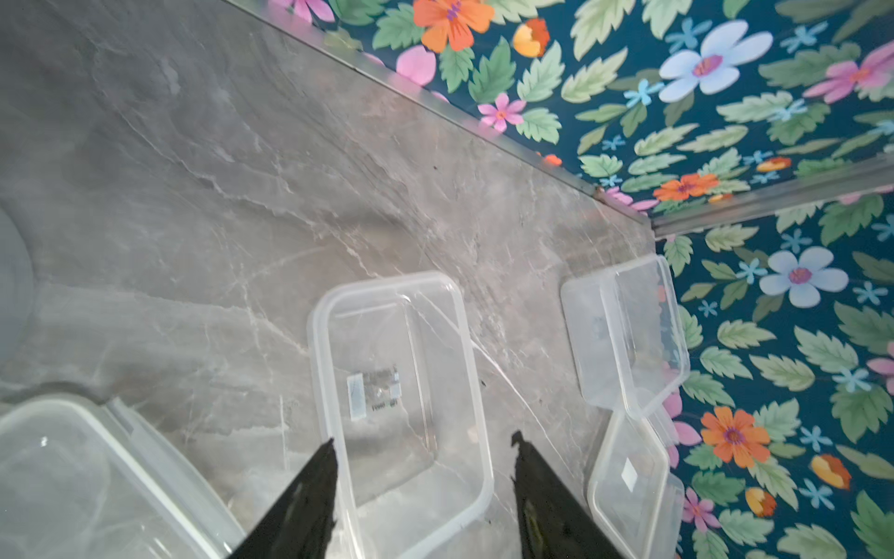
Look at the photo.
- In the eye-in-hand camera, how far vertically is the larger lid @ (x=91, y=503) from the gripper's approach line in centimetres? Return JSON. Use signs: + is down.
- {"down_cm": 9.7}
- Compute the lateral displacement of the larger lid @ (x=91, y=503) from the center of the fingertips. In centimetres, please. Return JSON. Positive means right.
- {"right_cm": -19.4}
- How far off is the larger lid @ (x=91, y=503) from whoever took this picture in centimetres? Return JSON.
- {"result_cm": 17.6}
